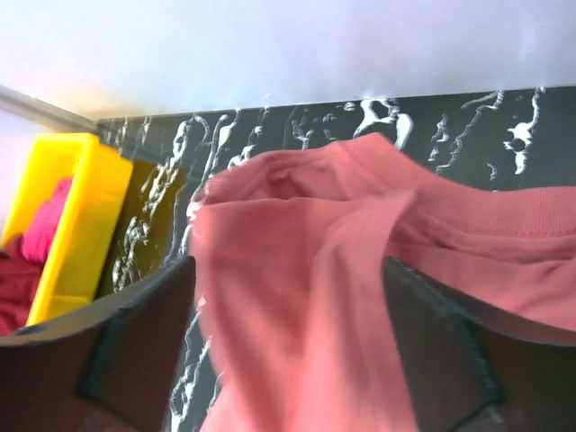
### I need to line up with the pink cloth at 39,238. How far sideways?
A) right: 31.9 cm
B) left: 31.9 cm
B

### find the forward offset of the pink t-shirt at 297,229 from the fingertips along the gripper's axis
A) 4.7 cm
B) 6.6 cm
A

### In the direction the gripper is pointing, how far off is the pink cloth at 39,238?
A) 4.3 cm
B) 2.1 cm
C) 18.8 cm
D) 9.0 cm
C

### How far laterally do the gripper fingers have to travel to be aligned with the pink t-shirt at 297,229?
Right: 0.5 cm

